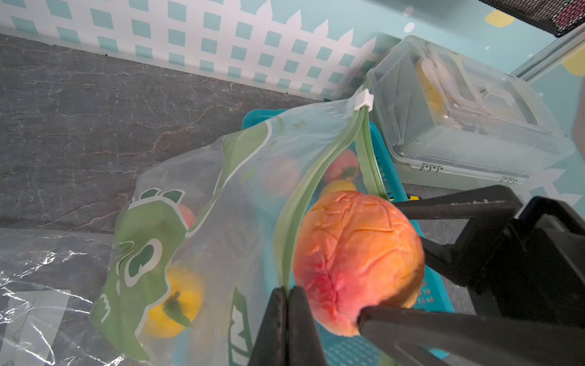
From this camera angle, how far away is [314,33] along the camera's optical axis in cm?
49.5

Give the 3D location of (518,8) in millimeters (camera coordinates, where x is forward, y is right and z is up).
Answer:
(321, 303, 219)

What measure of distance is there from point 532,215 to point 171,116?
469 mm

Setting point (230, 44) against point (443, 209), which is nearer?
point (443, 209)

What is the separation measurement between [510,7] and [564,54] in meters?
0.46

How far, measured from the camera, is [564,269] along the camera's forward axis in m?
0.12

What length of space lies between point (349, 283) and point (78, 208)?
14.71 inches

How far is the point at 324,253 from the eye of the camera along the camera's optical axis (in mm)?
123

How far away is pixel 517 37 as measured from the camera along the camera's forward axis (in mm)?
587

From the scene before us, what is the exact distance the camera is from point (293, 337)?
2.91 inches

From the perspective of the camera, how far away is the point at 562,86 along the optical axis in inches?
23.67

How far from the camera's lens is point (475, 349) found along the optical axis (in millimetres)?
96

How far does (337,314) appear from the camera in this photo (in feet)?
0.39

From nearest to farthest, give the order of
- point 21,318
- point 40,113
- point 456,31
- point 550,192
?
point 21,318 < point 40,113 < point 456,31 < point 550,192

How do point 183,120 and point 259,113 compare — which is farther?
point 183,120

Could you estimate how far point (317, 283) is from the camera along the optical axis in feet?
0.40

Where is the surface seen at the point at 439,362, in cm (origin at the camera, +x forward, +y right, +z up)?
(11.4, 6.3, -7.2)

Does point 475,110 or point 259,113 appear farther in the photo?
point 475,110

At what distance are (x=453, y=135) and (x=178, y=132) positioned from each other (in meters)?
0.47

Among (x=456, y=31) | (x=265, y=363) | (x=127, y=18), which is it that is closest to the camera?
(x=265, y=363)

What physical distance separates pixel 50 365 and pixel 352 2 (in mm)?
646

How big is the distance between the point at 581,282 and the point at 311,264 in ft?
0.37

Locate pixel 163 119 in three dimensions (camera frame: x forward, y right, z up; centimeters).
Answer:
(42.0, -22.5, 10.5)
